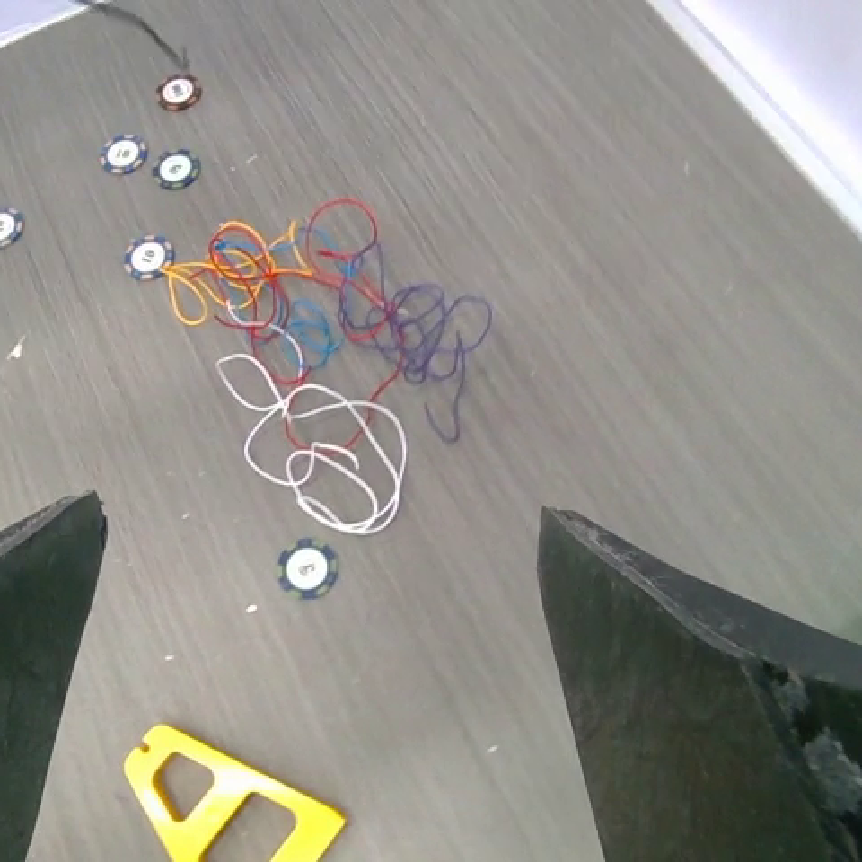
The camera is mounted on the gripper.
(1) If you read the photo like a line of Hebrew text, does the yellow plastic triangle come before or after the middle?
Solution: after
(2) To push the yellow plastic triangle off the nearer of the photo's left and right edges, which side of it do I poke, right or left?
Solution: right
